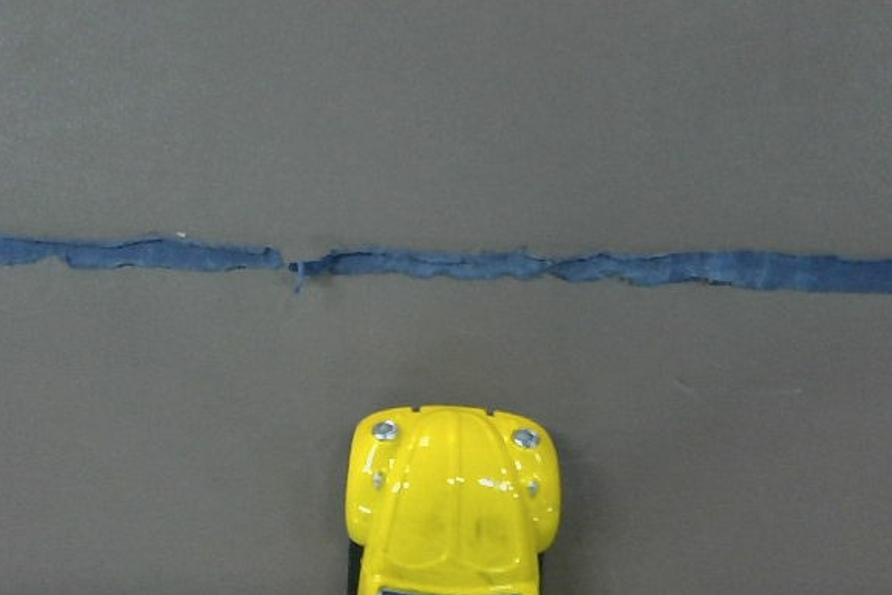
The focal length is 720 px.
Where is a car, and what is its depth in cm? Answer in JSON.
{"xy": [453, 487], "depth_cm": 14.5}
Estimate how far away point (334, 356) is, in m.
0.181
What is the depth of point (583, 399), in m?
0.177
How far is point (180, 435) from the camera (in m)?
0.183
